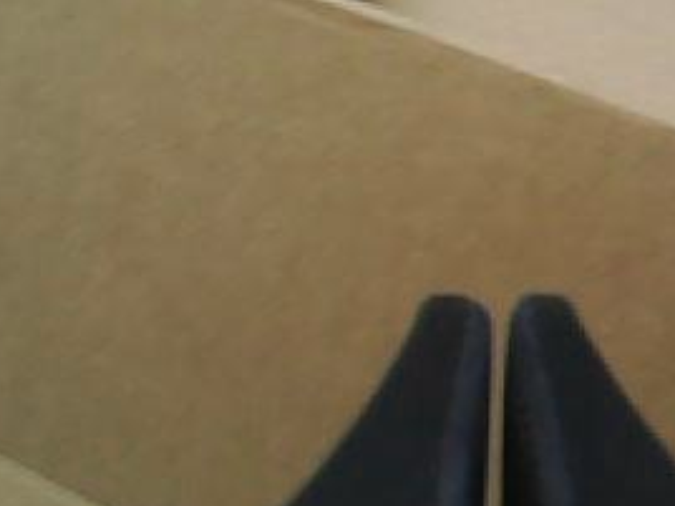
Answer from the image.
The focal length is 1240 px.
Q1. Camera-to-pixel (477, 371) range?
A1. 10.4 cm.

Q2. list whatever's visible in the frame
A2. dark gripper fingers, tan-brown surface, pale area, lighter strip in corner

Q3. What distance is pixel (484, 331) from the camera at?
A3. 11.1 cm.

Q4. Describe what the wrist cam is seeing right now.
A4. Two dark gripper fingers point up from the lower right, nearly closed with a narrow gap between them. Behind them is a plain tan-brown surface that fills most of the view. A paler area shows at the top right, and a lighter strip crosses the bottom left corner.

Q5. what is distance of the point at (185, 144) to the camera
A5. 28.9 cm.

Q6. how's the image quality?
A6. blurry and low-res

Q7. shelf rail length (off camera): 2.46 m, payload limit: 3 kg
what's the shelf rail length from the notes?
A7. The shelf rail is 2.46 m long.

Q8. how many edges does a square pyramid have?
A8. eight

